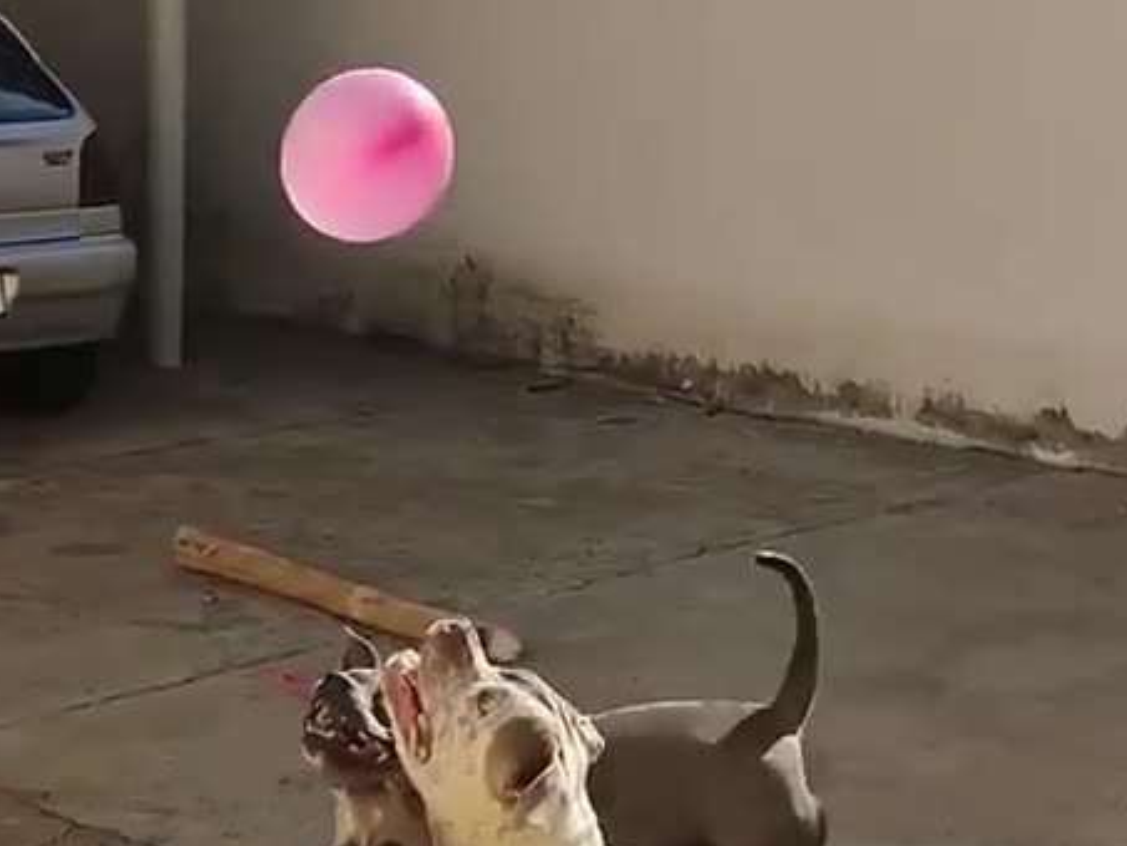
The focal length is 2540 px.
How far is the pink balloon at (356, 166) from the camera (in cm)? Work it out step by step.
Edge pixels: (279, 155), (455, 155)
Physical size ≈ 23.8 cm
Size in pixels = 455 - 279 = 176 px
Depth = focal length · physical size / size in pixels = 2540 · 23.8 / 176 = 343.5 cm
